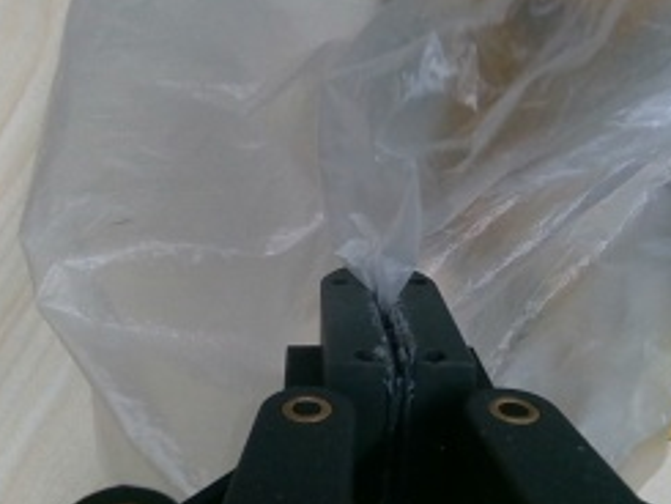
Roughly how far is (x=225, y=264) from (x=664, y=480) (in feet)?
0.492

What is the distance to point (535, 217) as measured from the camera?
0.587 ft

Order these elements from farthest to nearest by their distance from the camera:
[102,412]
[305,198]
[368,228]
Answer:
[305,198], [102,412], [368,228]

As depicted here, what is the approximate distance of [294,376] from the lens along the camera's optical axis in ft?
0.296

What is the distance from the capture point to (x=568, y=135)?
0.601 feet

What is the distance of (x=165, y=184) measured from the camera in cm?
19.6

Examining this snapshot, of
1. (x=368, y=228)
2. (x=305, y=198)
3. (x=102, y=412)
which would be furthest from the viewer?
(x=305, y=198)

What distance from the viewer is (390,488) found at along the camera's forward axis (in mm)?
82

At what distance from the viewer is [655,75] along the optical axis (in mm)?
187

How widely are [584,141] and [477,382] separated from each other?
124 mm

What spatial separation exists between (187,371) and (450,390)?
0.120 m

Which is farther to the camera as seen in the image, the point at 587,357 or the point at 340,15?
the point at 340,15

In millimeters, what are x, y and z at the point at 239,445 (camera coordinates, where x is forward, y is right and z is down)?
(178, -29, 59)

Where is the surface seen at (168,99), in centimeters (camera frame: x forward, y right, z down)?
(20.4, -5.7, -5.2)

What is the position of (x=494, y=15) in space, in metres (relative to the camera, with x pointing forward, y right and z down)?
(0.198, 0.052, -0.077)

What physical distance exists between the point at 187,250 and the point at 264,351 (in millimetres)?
41

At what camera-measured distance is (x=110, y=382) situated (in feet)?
0.581

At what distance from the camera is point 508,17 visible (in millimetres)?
197

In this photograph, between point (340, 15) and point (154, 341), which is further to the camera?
point (340, 15)

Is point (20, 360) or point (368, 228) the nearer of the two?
point (368, 228)

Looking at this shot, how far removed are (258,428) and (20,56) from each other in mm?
193

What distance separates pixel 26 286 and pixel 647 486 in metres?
0.201

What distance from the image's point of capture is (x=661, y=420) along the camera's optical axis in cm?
17.5
